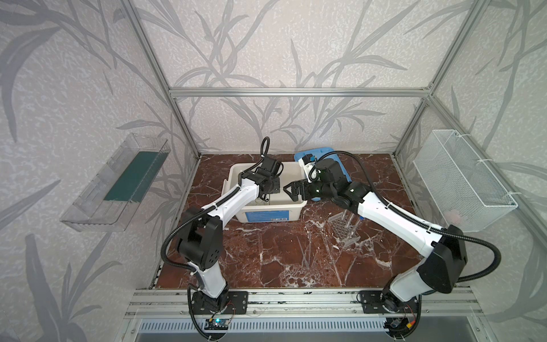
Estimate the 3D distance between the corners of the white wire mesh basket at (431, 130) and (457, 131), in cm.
9.6
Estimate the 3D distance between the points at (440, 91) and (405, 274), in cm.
81.6
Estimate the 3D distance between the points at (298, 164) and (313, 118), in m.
0.478
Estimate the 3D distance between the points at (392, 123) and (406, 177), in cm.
31.4
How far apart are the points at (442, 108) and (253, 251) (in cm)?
100.7
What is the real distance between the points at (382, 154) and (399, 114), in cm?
26.3
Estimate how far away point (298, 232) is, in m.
0.928
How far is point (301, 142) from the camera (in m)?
1.232
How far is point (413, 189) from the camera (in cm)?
113.1
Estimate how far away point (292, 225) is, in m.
0.960
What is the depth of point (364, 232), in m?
0.923
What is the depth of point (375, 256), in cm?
86.3
